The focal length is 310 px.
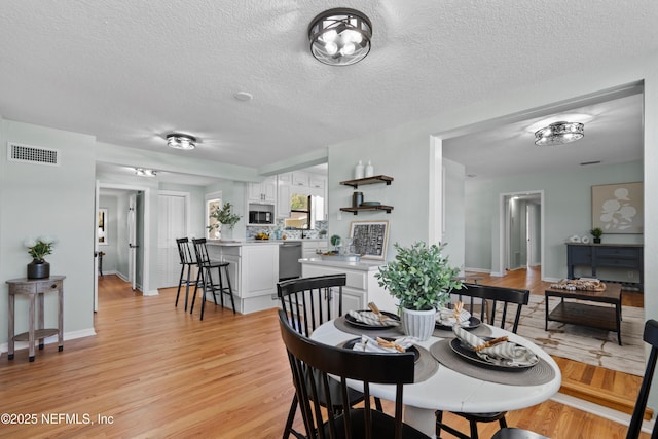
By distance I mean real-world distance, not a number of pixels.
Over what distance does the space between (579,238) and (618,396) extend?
544 cm

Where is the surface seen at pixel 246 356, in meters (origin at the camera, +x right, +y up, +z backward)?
(-0.81, -1.33, -2.99)

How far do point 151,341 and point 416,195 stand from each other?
329cm

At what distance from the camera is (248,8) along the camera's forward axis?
1.59m

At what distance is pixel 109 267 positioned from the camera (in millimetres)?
8578

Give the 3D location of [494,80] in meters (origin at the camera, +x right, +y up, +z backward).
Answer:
(1.28, 1.07, -2.38)

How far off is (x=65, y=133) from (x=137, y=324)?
2454 millimetres

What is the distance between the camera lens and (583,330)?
355cm

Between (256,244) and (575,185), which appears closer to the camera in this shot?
(256,244)

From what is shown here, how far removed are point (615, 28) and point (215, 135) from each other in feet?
11.8

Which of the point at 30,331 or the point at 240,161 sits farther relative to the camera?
the point at 240,161

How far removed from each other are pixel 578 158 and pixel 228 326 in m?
6.40

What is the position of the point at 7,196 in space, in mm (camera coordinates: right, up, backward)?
(-3291, 232, -3145)

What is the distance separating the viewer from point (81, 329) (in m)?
3.54

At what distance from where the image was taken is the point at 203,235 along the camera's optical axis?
7.16 meters

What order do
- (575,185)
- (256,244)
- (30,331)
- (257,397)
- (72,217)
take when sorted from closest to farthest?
(257,397) < (30,331) < (72,217) < (256,244) < (575,185)

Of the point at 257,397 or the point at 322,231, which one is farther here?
the point at 322,231

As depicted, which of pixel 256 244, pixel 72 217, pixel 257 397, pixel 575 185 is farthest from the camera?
pixel 575 185

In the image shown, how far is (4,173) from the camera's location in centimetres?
313

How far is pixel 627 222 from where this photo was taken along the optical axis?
5895 millimetres

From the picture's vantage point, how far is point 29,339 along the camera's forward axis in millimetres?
2934

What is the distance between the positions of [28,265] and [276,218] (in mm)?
3877

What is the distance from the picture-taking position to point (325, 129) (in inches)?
139
